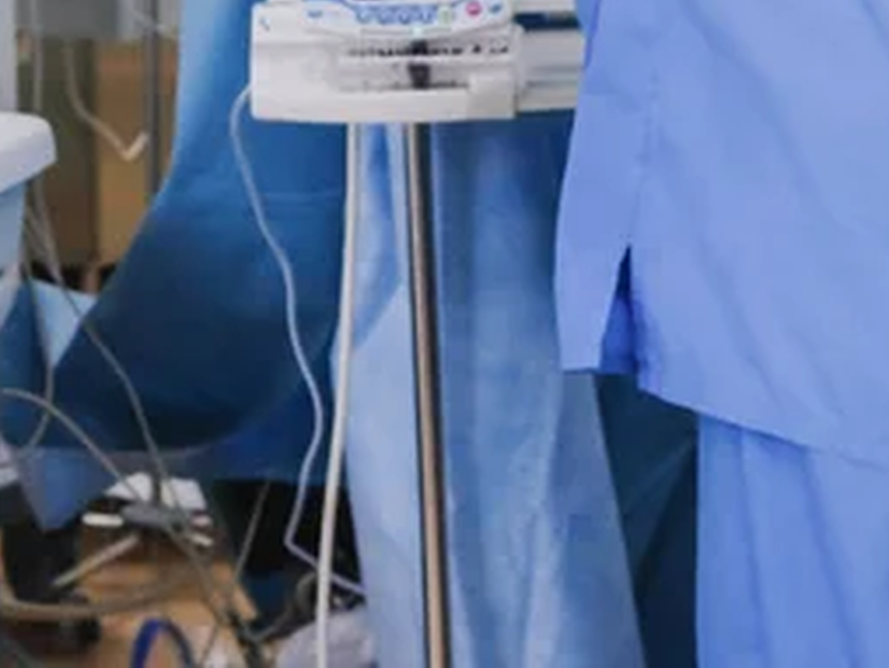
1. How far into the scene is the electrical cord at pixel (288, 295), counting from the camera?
Roughly 300.9 cm from the viewpoint.
